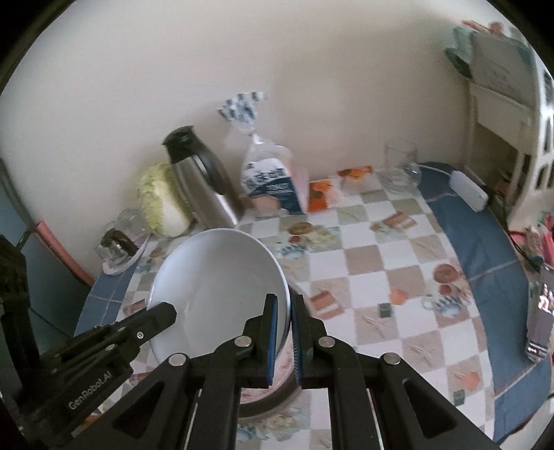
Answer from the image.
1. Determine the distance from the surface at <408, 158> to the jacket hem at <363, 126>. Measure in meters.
I'd need a view that shows the jacket hem, and this one doesn't.
2. In this picture, how far from the camera is the surface at <444, 195>? Measure in meters.
Measured from the camera, the surface at <444, 195> is 0.394 m away.
3. Depth ordering question: the surface at <210, 181> in front of the checkered tablecloth at <381, 263> relative to the camera? Yes or no?
no
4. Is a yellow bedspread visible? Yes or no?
no
5. How far away from the viewer does the surface at <349, 234> sit? Measure in meters.
The camera sees the surface at <349, 234> at a depth of 0.408 m.
